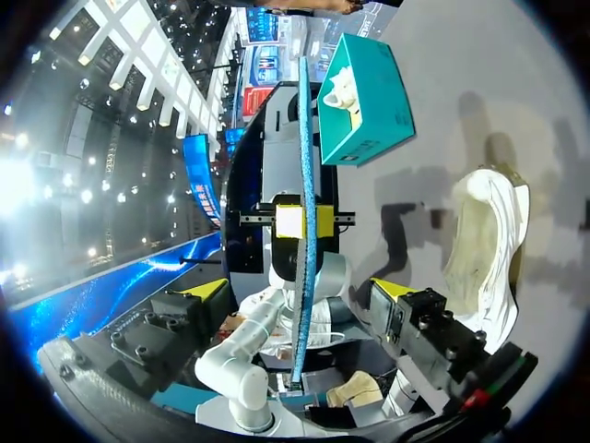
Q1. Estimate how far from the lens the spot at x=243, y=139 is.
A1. around 8.4 ft

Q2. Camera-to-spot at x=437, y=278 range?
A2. around 1.0 ft

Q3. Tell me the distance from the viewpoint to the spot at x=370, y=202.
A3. around 2.1 ft

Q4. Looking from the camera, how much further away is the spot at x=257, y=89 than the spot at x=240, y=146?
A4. around 9.6 ft

